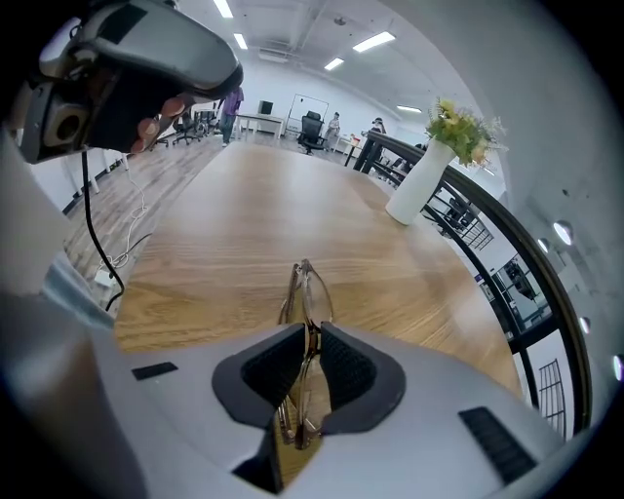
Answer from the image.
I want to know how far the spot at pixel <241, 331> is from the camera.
Approx. 10.5 cm.

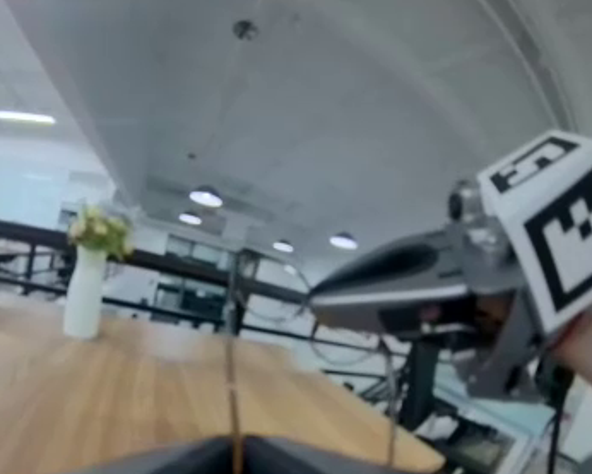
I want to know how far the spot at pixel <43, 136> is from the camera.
Approx. 346.2 cm.

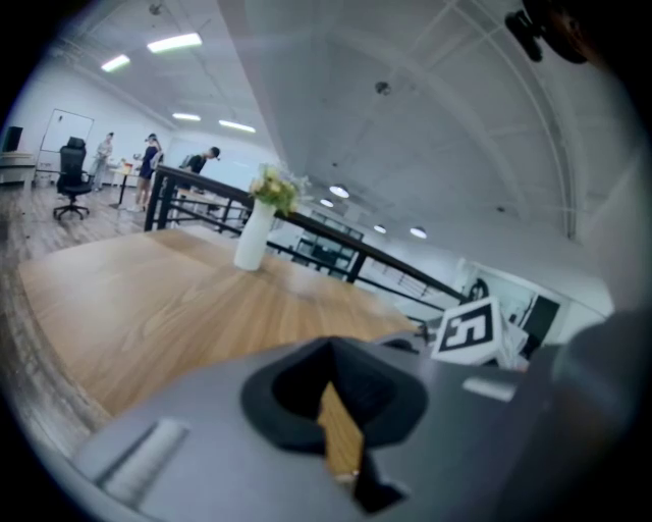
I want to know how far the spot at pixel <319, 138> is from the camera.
Approx. 329.2 cm.

